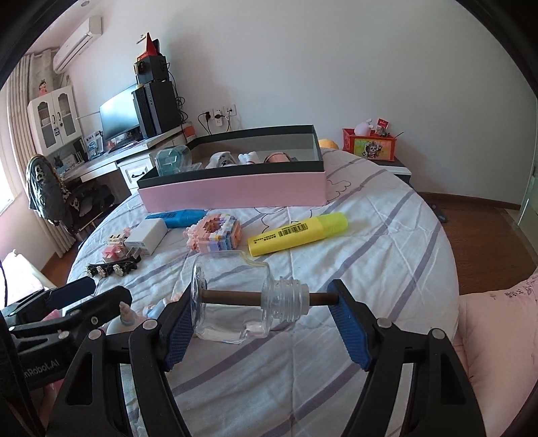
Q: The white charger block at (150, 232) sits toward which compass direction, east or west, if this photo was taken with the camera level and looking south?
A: east
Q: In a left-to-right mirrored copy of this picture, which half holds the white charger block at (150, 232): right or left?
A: right
